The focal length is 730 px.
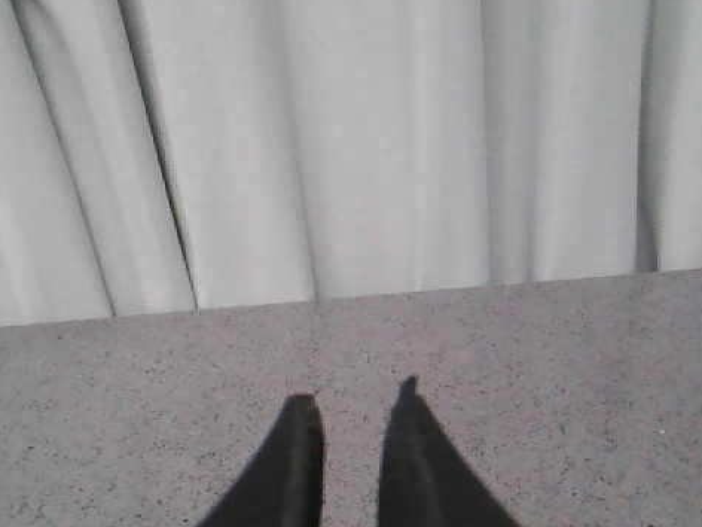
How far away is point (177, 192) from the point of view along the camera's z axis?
0.595 meters

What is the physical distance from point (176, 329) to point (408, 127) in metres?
0.258

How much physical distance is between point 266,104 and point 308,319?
0.603 ft

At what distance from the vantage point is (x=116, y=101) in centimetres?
54.7

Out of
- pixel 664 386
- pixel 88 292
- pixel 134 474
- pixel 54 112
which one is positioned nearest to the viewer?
pixel 134 474

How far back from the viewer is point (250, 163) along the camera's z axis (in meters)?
0.584

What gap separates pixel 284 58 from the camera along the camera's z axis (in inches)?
22.77

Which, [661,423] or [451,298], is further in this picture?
[451,298]

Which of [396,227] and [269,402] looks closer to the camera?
[269,402]

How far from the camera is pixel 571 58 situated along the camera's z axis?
0.559 m

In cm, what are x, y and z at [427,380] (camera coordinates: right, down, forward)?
(5.8, 8.7, 55.3)

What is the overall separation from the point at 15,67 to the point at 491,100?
366 mm

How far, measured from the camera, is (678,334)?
58.6 cm

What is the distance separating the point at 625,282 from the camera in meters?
0.656

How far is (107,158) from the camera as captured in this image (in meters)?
0.574

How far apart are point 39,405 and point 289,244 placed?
0.228 m

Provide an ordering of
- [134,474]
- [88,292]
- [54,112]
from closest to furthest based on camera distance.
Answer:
[134,474]
[54,112]
[88,292]

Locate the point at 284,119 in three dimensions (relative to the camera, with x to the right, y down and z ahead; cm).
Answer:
(-5.3, -11.6, 58.8)

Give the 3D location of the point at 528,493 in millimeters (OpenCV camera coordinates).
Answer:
(109, 141, 457)

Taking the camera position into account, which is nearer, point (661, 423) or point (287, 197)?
point (661, 423)

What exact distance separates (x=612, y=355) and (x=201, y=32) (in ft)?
1.289

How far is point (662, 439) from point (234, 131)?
1.236 ft

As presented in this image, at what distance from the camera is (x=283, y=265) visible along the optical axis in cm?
63.8
